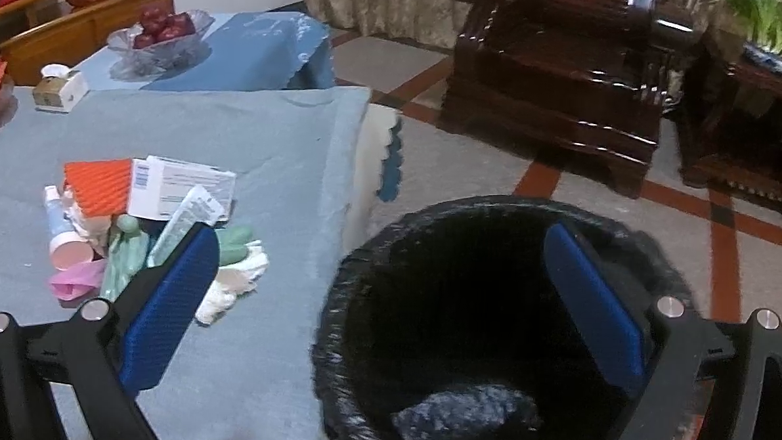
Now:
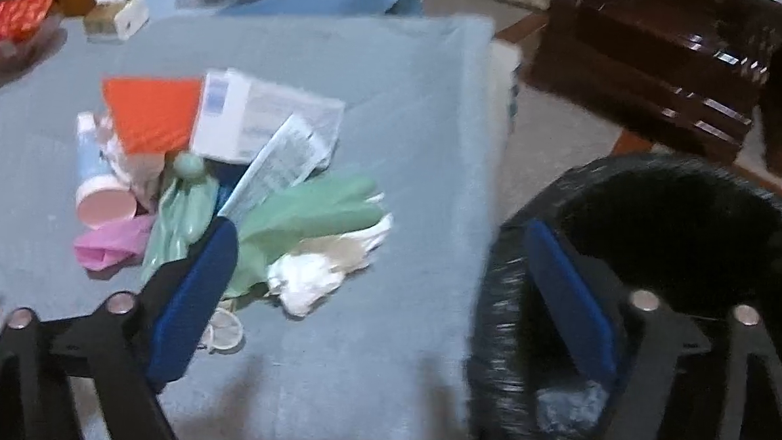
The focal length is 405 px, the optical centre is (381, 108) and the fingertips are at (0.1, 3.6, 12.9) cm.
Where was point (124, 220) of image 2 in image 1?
[85, 264]
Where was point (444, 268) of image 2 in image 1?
[300, 289]
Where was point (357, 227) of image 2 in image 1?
[233, 261]
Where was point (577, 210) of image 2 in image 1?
[409, 246]
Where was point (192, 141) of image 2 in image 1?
[128, 207]
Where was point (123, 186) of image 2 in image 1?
[83, 239]
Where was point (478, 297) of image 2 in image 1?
[322, 308]
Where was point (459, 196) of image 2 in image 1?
[314, 239]
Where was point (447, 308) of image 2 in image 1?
[301, 316]
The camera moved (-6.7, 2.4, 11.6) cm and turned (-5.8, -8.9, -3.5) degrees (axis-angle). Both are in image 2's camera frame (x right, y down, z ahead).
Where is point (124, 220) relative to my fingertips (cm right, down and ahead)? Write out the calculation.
Same point in image 1: (85, 264)
Lens distortion: too large to triangulate
Depth by eye ~ 25.4 cm
Right of the camera ~ -19.6 cm
Down from the camera ~ 8.6 cm
From the fingertips = (right, down, depth) - fingertips = (-19.6, 8.6, 25.4) - (0.1, 3.6, 12.9) = (-19.7, 5.0, 12.5) cm
If I closed now, would that point be between the fingertips? no
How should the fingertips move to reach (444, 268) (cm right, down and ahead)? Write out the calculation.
Same point in image 1: (300, 289)
Lens distortion: too large to triangulate
Depth by eye ~ 23.8 cm
Right of the camera ~ 3.9 cm
Down from the camera ~ 10.1 cm
From the fingertips = (right, down, depth) - fingertips = (3.9, 10.1, 23.8) - (0.1, 3.6, 12.9) = (3.8, 6.5, 10.9) cm
If I closed now, would that point be between the fingertips? no
